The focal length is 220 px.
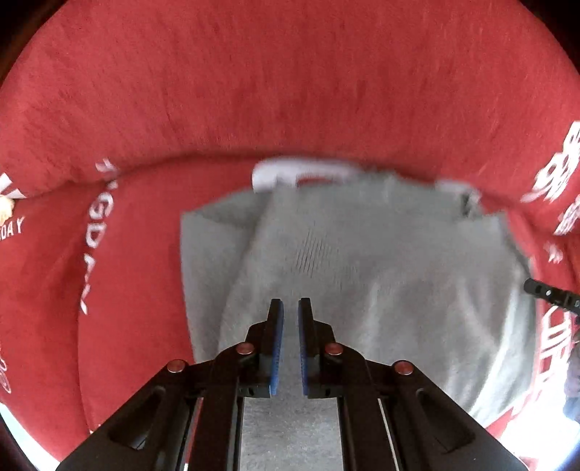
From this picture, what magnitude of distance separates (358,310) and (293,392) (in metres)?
0.068

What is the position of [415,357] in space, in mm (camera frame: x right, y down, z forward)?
(93, 84, 133)

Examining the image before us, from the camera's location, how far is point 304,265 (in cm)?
14.2

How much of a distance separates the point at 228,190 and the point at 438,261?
18.1cm

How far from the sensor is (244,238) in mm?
147

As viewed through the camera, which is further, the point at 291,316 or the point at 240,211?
the point at 240,211

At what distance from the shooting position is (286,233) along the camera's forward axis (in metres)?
0.149

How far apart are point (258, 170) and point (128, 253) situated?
126 mm

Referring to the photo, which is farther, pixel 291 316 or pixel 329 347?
pixel 291 316

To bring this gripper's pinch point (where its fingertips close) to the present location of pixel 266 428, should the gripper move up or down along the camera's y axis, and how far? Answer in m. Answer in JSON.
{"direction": "down", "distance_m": 0.077}

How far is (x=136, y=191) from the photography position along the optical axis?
160 mm

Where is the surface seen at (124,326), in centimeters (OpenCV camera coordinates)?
(-13.0, 6.4, 13.0)

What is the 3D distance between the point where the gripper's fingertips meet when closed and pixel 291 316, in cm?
0.9

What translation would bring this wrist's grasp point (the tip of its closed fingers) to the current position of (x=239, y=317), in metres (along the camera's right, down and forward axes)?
(-0.030, 0.007, -0.008)

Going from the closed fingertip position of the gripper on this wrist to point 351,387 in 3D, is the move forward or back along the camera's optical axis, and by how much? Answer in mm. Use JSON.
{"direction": "back", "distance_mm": 71}

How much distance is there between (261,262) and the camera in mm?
138

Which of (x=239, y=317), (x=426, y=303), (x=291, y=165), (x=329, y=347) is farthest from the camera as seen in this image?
(x=291, y=165)

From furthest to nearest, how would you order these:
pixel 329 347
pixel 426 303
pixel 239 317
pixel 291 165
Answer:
1. pixel 291 165
2. pixel 426 303
3. pixel 239 317
4. pixel 329 347

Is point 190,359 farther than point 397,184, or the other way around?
point 397,184

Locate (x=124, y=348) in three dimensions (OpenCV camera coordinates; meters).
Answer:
(-0.131, 0.081, 0.124)

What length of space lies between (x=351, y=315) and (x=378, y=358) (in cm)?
3.8

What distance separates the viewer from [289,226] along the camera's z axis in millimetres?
152

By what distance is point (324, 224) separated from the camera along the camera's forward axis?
0.515 ft

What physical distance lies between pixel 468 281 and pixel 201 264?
221 millimetres

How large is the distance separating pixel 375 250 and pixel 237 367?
124 mm

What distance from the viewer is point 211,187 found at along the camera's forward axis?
0.163m

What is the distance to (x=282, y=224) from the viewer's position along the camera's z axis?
0.151 m
